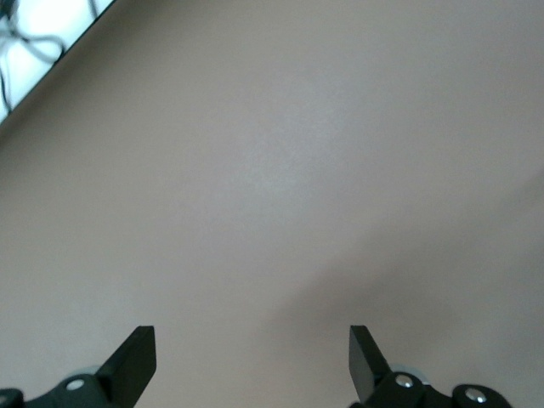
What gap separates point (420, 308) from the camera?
1.294 ft

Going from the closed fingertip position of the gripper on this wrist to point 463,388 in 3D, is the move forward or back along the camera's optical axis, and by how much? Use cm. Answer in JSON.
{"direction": "back", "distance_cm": 6.4}

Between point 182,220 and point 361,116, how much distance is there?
26.5 cm

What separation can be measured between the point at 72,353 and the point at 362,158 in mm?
478

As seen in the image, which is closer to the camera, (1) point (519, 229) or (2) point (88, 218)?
(1) point (519, 229)

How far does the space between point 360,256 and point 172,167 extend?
0.271 m

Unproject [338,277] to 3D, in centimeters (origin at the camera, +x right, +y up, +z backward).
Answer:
(8.0, -8.7, -41.0)

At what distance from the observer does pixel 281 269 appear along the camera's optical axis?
0.416 metres

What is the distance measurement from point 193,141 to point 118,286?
8.72 inches

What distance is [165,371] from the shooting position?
0.441 m

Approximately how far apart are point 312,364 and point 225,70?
1.415 ft

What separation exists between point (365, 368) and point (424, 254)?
0.304 meters

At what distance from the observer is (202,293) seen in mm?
432

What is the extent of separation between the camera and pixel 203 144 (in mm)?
434

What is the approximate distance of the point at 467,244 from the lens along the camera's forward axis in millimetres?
381

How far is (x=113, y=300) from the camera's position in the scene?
0.451 m

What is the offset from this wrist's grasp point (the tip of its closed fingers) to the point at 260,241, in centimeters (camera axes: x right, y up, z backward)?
(-0.8, 1.9, -25.5)

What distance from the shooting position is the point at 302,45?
16.08 inches

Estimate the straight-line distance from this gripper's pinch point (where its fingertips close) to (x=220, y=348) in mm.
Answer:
312

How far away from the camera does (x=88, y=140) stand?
45.5 centimetres

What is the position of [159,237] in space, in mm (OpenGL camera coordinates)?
(-154, -40, -440)

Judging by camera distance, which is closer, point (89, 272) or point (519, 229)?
point (519, 229)

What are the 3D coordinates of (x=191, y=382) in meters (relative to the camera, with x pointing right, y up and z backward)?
(-0.113, -0.238, -0.444)

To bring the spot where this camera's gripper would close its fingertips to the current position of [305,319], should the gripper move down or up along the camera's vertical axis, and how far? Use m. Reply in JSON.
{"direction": "down", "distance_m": 0.077}
